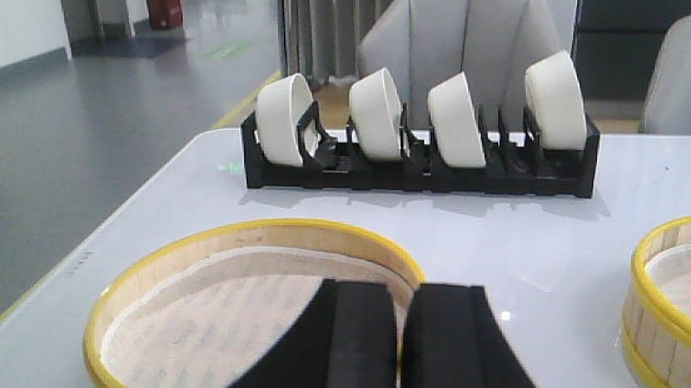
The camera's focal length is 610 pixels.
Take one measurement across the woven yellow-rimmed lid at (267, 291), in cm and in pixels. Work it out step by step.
True span ~ 21.9 cm
Endpoints: (89, 370), (388, 239)
Span in pixels = sqrt((388 - 89)**2 + (370 - 239)**2) = 326 px
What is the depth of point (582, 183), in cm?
69.6
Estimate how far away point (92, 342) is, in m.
0.38
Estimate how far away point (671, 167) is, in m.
0.80
